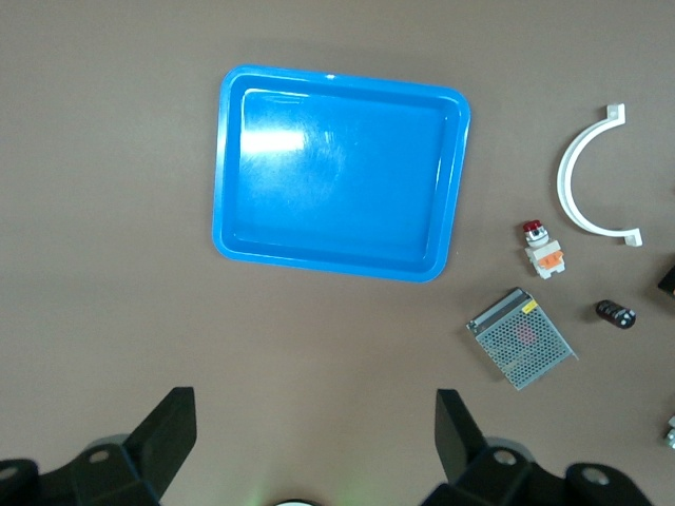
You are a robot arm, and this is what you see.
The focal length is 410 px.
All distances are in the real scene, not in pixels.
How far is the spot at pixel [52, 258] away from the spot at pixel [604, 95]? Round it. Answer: 84cm.
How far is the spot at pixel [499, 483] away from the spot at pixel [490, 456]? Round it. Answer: 1cm.
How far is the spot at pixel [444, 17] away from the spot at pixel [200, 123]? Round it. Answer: 36cm.
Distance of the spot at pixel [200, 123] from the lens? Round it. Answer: 58cm.
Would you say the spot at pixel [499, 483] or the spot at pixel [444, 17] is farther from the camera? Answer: The spot at pixel [444, 17].
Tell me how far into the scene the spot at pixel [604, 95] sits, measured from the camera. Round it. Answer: 56cm.
